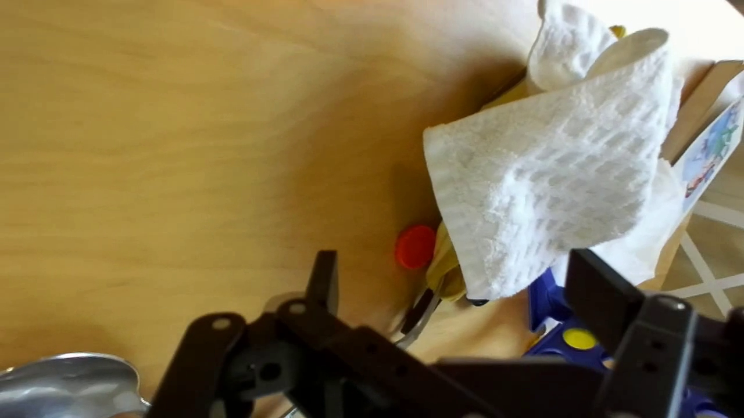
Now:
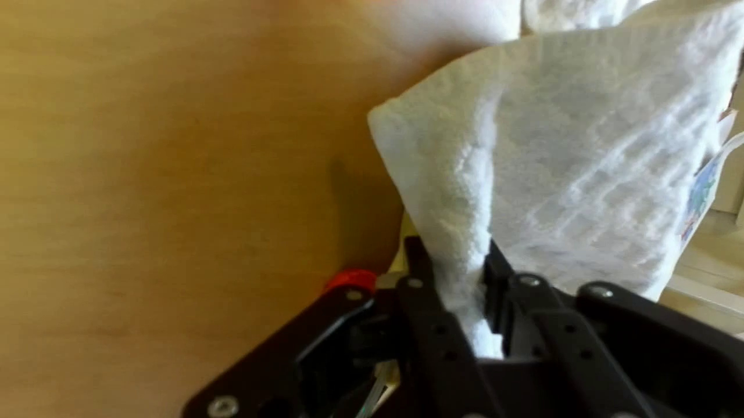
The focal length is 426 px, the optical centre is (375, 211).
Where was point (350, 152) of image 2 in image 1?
[410, 152]
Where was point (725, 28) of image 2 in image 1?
[655, 64]
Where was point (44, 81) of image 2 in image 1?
[256, 141]
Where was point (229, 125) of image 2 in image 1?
[340, 147]
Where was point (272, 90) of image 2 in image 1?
[363, 123]
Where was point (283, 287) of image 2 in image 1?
[372, 238]
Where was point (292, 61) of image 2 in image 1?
[374, 104]
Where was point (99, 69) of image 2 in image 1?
[278, 131]
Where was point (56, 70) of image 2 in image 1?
[260, 135]
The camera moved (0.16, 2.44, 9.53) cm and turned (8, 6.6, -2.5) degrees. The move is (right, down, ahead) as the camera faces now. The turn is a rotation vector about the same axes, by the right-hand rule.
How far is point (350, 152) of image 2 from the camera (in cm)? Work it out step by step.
In image 1: (410, 152)
Lens distortion: small
Corrected for the turn = (410, 152) rotated by (-8, -6.6, 2.5) degrees = (362, 212)
Parallax in y = 212 - 152 = 60 px
Pixels from centre = 212 - 211 = 1 px
Depth = (focal length * move down - pixels from centre * move ahead) / parallax = (426 * 2.44 - 1 * 9.53) / 60 = (1039.44 - 9.53) / 60 = 1029.91 / 60 = 17.2 cm
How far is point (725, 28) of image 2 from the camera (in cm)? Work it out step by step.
In image 1: (655, 64)
Lens distortion: small
Corrected for the turn = (655, 64) rotated by (-8, -6.6, 2.5) degrees = (586, 145)
Parallax in x = 586 - 725 = -139 px
Pixels from centre = 586 - 375 = 211 px
Depth = (focal length * move right - pixels from centre * move ahead) / parallax = (426 * 0.16 - 211 * 9.53) / (-139) = (68.16 - 2010.83) / (-139) = -1942.67 / (-139) = 14.0 cm
